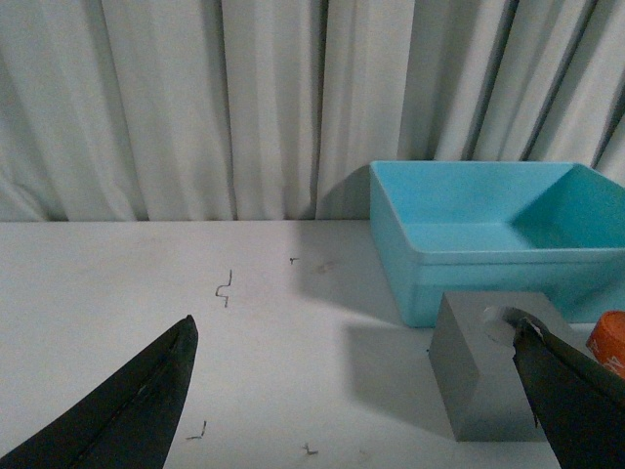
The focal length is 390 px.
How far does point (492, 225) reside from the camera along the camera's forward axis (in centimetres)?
61.1

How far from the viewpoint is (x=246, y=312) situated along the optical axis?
0.440 meters

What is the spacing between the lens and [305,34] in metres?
0.464

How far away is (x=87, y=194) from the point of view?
0.575 m

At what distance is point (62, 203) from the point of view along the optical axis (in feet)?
1.904

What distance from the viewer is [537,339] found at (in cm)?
9.0

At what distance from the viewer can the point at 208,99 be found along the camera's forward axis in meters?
0.509

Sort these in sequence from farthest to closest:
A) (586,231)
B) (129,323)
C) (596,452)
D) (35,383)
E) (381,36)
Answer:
(586,231) > (381,36) > (129,323) > (35,383) > (596,452)

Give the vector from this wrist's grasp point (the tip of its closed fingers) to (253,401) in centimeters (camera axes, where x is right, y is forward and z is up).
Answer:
(-6.1, 24.0, -12.0)

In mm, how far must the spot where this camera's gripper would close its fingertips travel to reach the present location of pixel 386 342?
320

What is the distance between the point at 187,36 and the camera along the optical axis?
46.3 cm

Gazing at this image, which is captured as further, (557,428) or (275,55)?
(275,55)

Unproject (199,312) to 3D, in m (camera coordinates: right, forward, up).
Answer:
(-0.127, 0.439, -0.081)

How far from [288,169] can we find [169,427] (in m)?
0.498

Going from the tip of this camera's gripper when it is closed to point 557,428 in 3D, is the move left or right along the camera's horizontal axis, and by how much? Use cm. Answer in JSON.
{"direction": "right", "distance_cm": 4.5}

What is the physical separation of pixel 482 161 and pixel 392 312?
28.7 centimetres

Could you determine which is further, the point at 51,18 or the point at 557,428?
the point at 51,18

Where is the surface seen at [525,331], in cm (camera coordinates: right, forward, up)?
(5.2, 9.5, -2.2)

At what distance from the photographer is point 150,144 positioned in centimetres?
53.3

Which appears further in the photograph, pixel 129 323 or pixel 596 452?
pixel 129 323

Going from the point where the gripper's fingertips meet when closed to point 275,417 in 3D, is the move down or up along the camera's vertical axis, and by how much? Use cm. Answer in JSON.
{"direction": "down", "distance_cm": 12.8}

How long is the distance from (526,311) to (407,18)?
0.351 meters

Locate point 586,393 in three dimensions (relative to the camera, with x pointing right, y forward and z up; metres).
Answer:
(0.054, 0.076, -0.030)

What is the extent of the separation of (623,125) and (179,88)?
0.623 m

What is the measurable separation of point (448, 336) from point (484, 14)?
0.385 metres

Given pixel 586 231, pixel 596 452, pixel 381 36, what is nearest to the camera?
pixel 596 452

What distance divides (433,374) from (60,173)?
55.3cm
